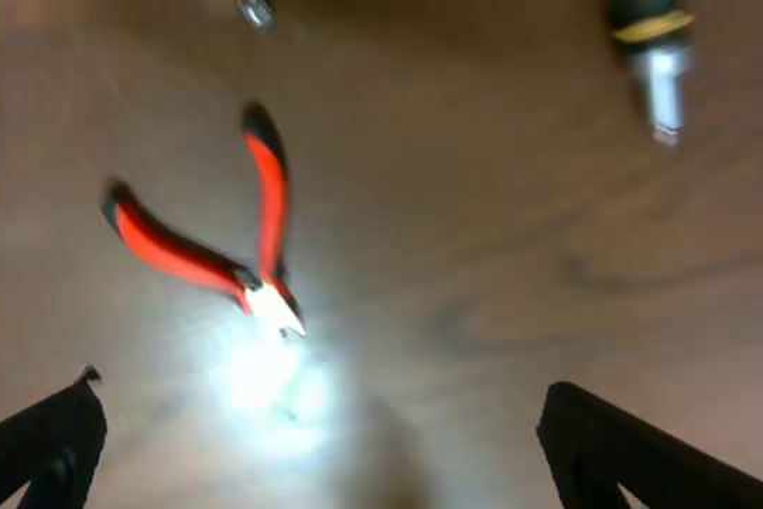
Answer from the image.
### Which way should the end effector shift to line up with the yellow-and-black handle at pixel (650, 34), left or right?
right

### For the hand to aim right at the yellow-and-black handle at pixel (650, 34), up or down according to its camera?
up

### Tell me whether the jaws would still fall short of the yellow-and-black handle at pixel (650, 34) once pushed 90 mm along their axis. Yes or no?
yes

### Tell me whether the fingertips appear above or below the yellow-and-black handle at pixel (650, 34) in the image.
below

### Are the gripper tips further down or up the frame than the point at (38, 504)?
up

